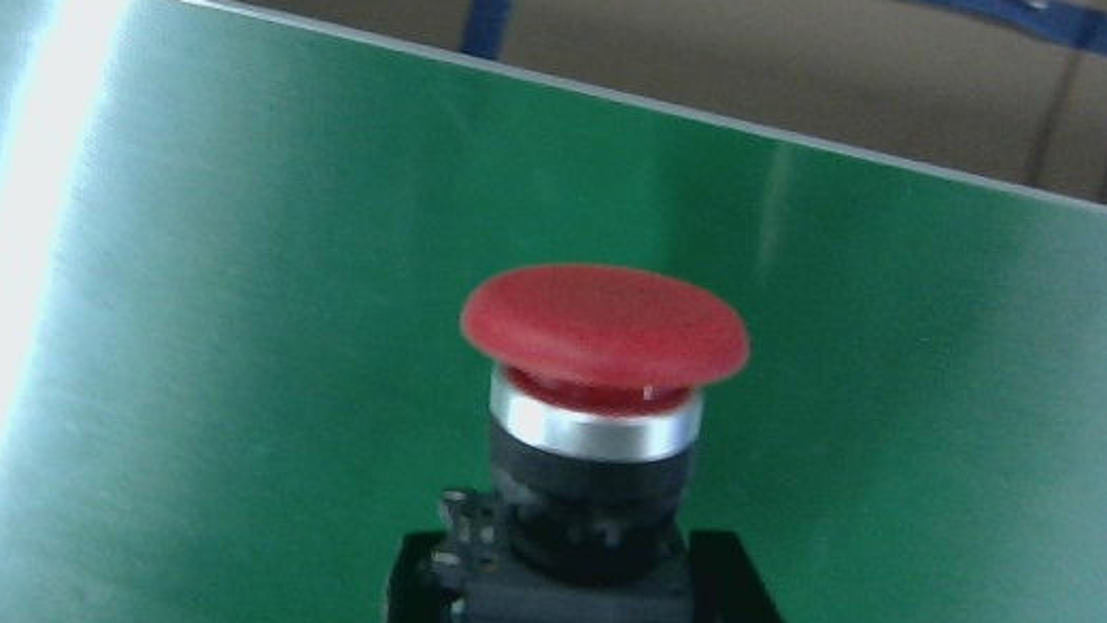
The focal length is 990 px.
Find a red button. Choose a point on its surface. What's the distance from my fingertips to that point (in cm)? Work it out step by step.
Where the fingertips would meet: pixel (567, 590), depth ≈ 16.0 cm
Red button: pixel (602, 341), depth ≈ 13.7 cm
Forward = object depth - fingertip depth = 13.7 - 16.0 = -2.3 cm
Right of the fingertips ≈ 0.3 cm
Down from the fingertips ≈ -4.3 cm
Distance = sqrt(forward^2 + right^2 + down^2) = sqrt((-2.3)^2 + 0.3^2 + (-4.3)^2) = 4.9 cm
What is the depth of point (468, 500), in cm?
15.6
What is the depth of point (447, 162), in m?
0.187
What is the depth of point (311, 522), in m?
0.204
